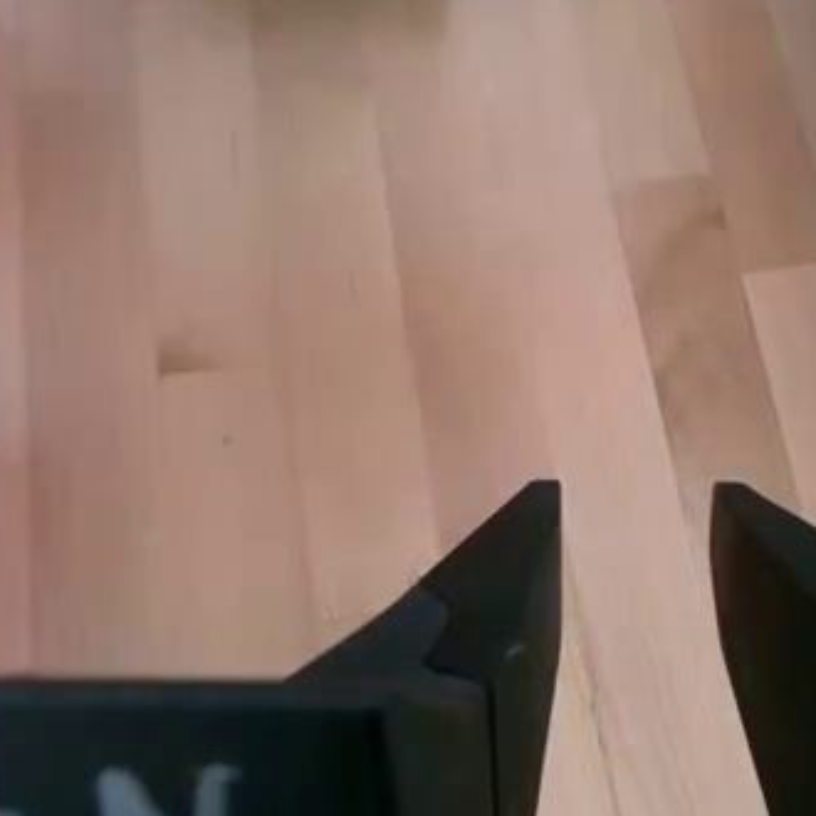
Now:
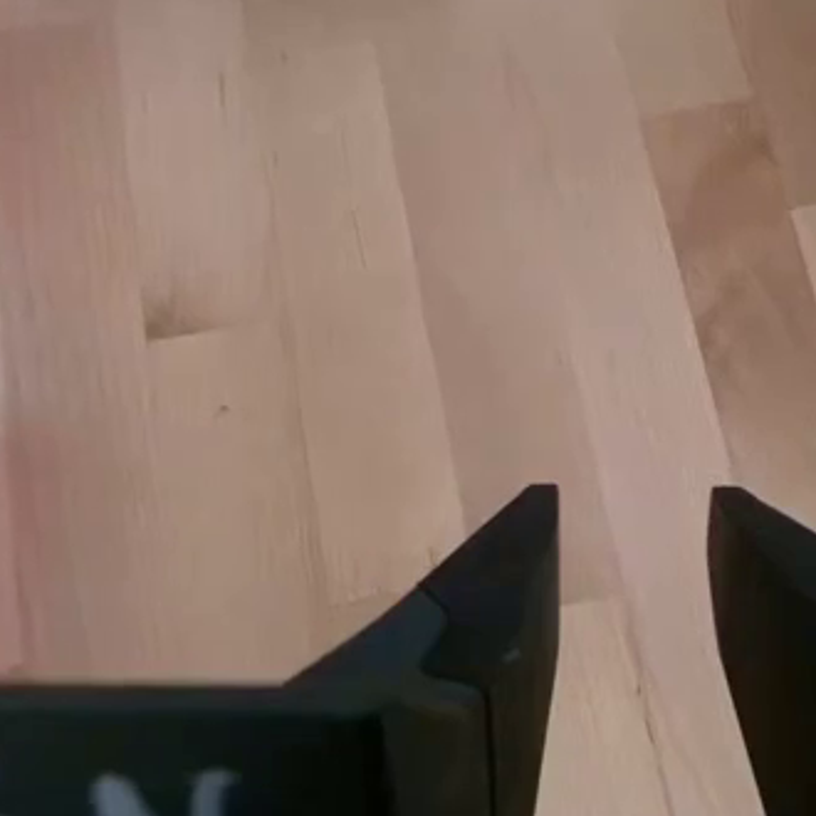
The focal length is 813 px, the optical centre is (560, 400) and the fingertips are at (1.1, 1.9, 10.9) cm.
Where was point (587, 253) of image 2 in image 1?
[558, 308]
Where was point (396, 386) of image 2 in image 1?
[382, 425]
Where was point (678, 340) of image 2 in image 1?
[638, 388]
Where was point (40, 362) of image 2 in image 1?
[59, 393]
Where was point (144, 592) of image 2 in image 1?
[146, 603]
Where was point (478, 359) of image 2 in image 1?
[457, 402]
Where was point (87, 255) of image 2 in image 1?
[107, 298]
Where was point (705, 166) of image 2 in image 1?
[667, 234]
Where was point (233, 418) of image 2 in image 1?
[234, 449]
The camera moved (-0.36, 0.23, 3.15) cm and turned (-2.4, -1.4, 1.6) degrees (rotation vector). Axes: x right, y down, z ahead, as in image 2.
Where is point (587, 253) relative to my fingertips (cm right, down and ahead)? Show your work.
In image 1: (558, 308)
Lens distortion: small
Corrected for the turn = (558, 308) rotated by (2.4, 1.4, -1.6) degrees = (575, 273)
Parallax in y = 273 − 253 = 20 px
Pixels from centre = 273 − 400 = -127 px
Depth = (focal length × move down − pixels from centre × move ahead) / parallax = (813 × 0.23 − (-127) × 3.15) / 20 = (186.99 − (-400.05)) / 20 = 587.04 / 20 = 29.4 cm
Right of the camera = (x − centre x) × depth / focal length = (587 − 560) × 29.4 / 813 = 1.0 cm
Down from the camera = (y − centre y) × depth / focal length = (253 − 400) × 29.4 / 813 = -5.3 cm
From the fingertips = (right, down, depth) − fingertips = (1.0, -5.3, 29.4) − (1.1, 1.9, 10.9) = (-0.1, -7.2, 18.5) cm
Between the fingers? no
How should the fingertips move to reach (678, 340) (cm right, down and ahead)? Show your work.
In image 1: (638, 388)
Lens distortion: small
Corrected for the turn = (638, 388) rotated by (2.4, 1.4, -1.6) degrees = (657, 351)
Parallax in x = 657 − 678 = -21 px
Pixels from centre = 657 − 560 = 97 px
Depth = (focal length × move right − pixels from centre × move ahead) / parallax = (813 × (-0.36) − 97 × 3.15) / (-21) = (-292.68 − 305.55) / (-21) = -598.23 / (-21) = 28.5 cm
Right of the camera = (x − centre x) × depth / focal length = (678 − 560) × 28.5 / 813 = 4.1 cm
Down from the camera = (y − centre y) × depth / focal length = (340 − 400) × 28.5 / 813 = -2.1 cm
From the fingertips = (right, down, depth) − fingertips = (4.1, -2.1, 28.5) − (1.1, 1.9, 10.9) = (3.0, -4.0, 17.6) cm
Between the fingers? no
